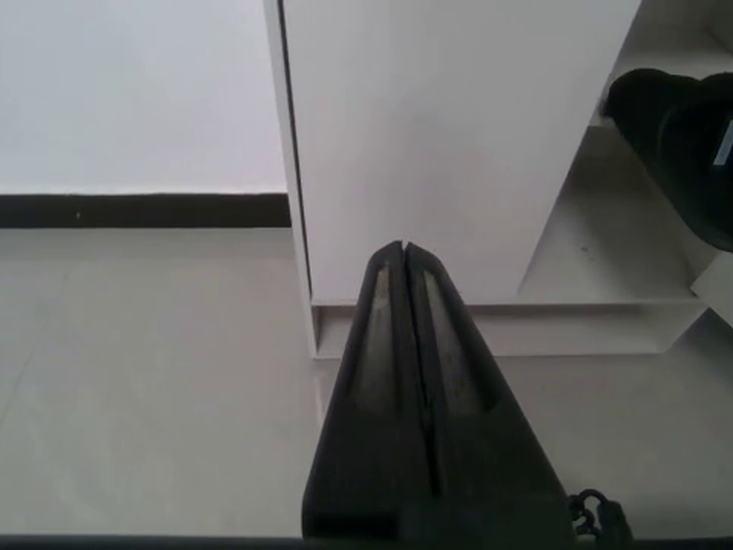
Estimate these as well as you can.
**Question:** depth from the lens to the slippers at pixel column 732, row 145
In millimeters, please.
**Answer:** It's about 315 mm away.

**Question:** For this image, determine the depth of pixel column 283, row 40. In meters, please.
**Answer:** Maybe 0.290 m.

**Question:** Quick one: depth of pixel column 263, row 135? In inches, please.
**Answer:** About 22.9 in from the camera.

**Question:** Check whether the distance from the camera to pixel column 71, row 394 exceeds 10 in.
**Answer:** yes

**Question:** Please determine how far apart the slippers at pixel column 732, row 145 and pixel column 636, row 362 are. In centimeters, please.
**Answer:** Roughly 36.8 cm in a straight line.

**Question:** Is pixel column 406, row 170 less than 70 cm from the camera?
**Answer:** yes

